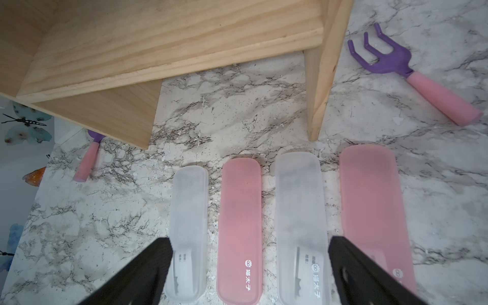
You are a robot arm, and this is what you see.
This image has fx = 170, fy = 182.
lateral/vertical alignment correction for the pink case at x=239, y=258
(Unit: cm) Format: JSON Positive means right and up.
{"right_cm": -1.1, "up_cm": -18.9}
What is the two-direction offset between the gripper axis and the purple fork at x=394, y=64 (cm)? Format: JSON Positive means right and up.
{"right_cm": 26.1, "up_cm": 8.2}
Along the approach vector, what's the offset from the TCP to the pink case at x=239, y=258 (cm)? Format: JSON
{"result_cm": 11.8}
